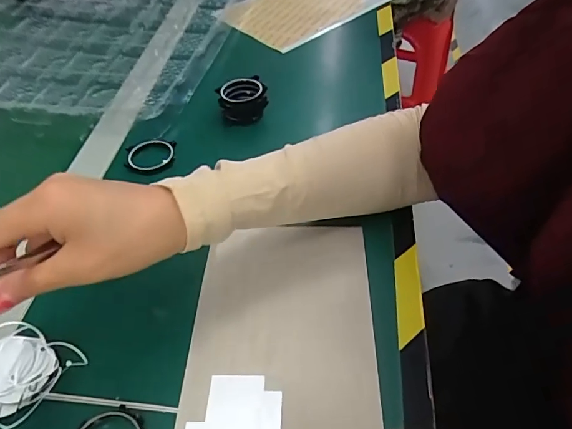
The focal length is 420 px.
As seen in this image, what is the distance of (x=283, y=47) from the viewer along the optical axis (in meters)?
0.587

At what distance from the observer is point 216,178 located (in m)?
0.262

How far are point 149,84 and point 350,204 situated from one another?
0.318 m

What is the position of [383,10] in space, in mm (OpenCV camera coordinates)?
(151, -317, 654)

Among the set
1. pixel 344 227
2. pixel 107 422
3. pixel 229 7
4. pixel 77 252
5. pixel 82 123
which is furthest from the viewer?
pixel 229 7

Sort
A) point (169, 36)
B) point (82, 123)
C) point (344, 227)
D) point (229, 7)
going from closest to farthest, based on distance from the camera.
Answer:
1. point (344, 227)
2. point (82, 123)
3. point (169, 36)
4. point (229, 7)

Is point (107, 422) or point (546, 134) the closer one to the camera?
point (546, 134)

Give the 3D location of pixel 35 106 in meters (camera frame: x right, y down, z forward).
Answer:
(-0.282, -0.121, 0.474)

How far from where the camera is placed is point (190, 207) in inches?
9.54

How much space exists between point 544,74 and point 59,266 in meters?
0.282

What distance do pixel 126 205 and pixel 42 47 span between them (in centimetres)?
50.2

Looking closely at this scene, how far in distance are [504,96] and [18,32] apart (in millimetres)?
660

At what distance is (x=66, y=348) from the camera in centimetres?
29.6

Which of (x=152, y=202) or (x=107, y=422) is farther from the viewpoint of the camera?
(x=107, y=422)

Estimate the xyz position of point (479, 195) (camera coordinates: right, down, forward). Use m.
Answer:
(0.134, -0.013, 0.293)

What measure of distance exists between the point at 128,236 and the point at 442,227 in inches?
18.15

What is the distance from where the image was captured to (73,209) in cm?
21.7

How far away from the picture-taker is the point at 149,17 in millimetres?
631

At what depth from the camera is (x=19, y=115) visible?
1.589ft

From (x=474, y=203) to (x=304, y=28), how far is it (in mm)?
414

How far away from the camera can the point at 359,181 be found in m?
0.314

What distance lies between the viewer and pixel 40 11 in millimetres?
638

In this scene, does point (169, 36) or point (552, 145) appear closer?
point (552, 145)
